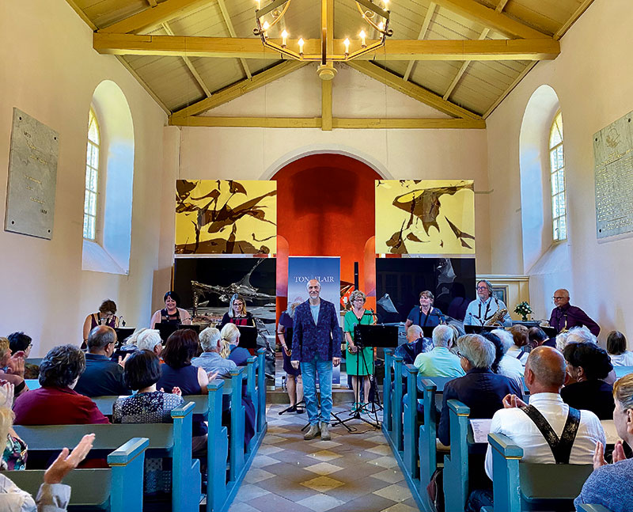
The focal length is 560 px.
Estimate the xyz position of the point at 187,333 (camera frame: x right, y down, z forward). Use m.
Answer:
(-0.77, 0.46, 3.31)

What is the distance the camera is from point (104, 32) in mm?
7031

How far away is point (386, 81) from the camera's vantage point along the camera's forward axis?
10453 millimetres

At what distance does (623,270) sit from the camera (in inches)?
227

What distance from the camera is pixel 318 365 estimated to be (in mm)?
5055

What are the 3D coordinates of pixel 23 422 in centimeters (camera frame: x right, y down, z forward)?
(-125, 71, 237)

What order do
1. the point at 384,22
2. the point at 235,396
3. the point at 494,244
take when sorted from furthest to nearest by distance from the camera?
the point at 494,244 > the point at 384,22 > the point at 235,396

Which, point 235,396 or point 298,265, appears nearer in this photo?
point 235,396

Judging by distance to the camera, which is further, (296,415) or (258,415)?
(296,415)

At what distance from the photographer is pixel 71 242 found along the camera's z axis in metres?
6.56

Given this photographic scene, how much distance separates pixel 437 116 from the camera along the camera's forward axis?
10461 mm

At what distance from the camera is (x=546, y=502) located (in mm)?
1724

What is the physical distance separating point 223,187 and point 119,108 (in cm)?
198

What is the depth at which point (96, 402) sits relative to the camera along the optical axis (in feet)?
9.82

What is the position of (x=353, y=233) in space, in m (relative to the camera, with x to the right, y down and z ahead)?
(0.88, -0.55, 13.24)

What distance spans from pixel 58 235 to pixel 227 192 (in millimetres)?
3359

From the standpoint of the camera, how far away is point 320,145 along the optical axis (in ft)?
33.9

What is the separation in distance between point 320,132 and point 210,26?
284 cm

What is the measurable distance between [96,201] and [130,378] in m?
6.21

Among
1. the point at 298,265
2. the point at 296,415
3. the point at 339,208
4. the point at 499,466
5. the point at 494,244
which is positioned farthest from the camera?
the point at 339,208

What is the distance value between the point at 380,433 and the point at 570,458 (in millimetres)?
3338

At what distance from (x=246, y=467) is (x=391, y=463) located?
1115mm

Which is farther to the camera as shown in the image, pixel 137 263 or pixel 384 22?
pixel 137 263
